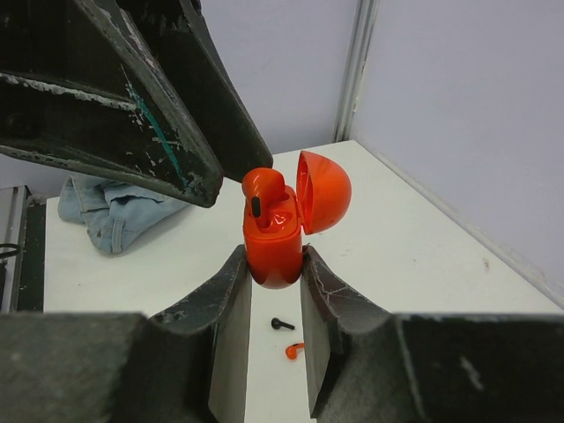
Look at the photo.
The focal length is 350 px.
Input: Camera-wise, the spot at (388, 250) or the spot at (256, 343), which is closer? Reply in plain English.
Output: Of the two, the spot at (388, 250) and the spot at (256, 343), the one nearest the camera is the spot at (256, 343).
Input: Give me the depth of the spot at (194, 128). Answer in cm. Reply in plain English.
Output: The depth at the spot at (194, 128) is 10.2 centimetres.
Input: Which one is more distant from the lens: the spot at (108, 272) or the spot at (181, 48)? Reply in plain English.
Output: Of the two, the spot at (108, 272) and the spot at (181, 48), the farther is the spot at (108, 272).
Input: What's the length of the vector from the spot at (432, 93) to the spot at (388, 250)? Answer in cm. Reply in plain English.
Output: From the spot at (432, 93) to the spot at (388, 250) it is 31.6 centimetres.
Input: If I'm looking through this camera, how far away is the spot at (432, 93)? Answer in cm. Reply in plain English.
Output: In this image, the depth of the spot at (432, 93) is roughly 65.3 centimetres.
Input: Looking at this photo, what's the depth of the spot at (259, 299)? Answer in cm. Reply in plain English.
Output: The distance from the camera to the spot at (259, 299) is 50.0 centimetres.
